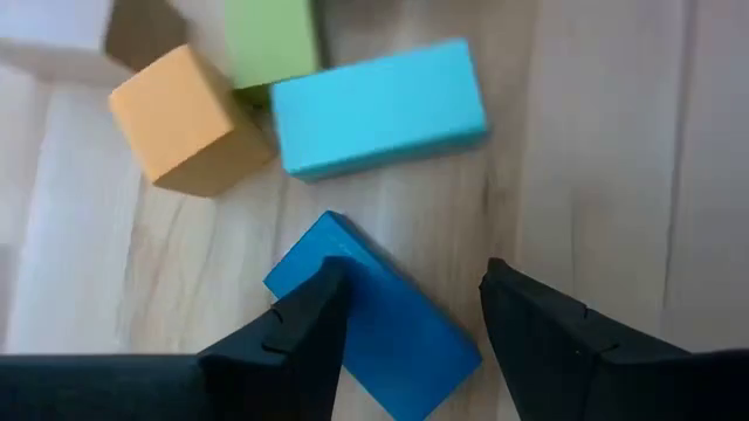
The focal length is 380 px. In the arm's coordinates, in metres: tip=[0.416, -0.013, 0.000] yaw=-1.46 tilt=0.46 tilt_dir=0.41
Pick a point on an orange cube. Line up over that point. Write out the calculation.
Orange cube: pixel (187, 123)
Spot straight below the gripper: (413, 280)
Error right in the picture ~ -0.051 m
Error up in the picture ~ 0.039 m
Picture right, in the arm's axes = (cos(yaw), sin(yaw)) = (cos(-1.46), sin(-1.46)) = (0.111, -0.994)
Picture up, in the arm's axes = (-sin(yaw), cos(yaw)) = (0.994, 0.111)
Move = error right * picture right + error up * picture up = -0.051 * (0.111, -0.994) + 0.039 * (0.994, 0.111) = (0.033, 0.055) m
Goal = tip + move = (0.416, -0.013) + (0.033, 0.055) = (0.449, 0.042) m
Length of the move = sqrt(0.033**2 + 0.055**2) = 0.064 m
Lined up to begin with (within 0.02 m)? 0.064 >= 0.02, so no
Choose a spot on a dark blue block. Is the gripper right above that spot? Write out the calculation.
Dark blue block: pixel (392, 333)
Spot straight below the gripper: (413, 280)
Error right in the picture ~ -0.004 m
Error up in the picture ~ -0.012 m
Picture right, in the arm's axes = (cos(yaw), sin(yaw)) = (cos(-1.46), sin(-1.46)) = (0.111, -0.994)
Picture up, in the arm's axes = (-sin(yaw), cos(yaw)) = (0.994, 0.111)
Move = error right * picture right + error up * picture up = -0.004 * (0.111, -0.994) + (-0.012) * (0.994, 0.111) = (-0.012, 0.003) m
Goal = tip + move = (0.416, -0.013) + (-0.012, 0.003) = (0.404, -0.010) m
Length of the move = sqrt((-0.012)**2 + 0.003**2) = 0.012 m
Lined up (within 0.02 m)? 0.012 < 0.02, so yes
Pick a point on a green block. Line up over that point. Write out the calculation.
Green block: pixel (272, 42)
Spot straight below the gripper: (413, 280)
Error right in the picture ~ -0.034 m
Error up in the picture ~ 0.063 m
Picture right, in the arm's axes = (cos(yaw), sin(yaw)) = (cos(-1.46), sin(-1.46)) = (0.111, -0.994)
Picture up, in the arm's axes = (-sin(yaw), cos(yaw)) = (0.994, 0.111)
Move = error right * picture right + error up * picture up = -0.034 * (0.111, -0.994) + 0.063 * (0.994, 0.111) = (0.059, 0.041) m
Goal = tip + move = (0.416, -0.013) + (0.059, 0.041) = (0.475, 0.028) m
Length of the move = sqrt(0.059**2 + 0.041**2) = 0.072 m
Lined up to begin with (within 0.02 m)? 0.072 >= 0.02, so no
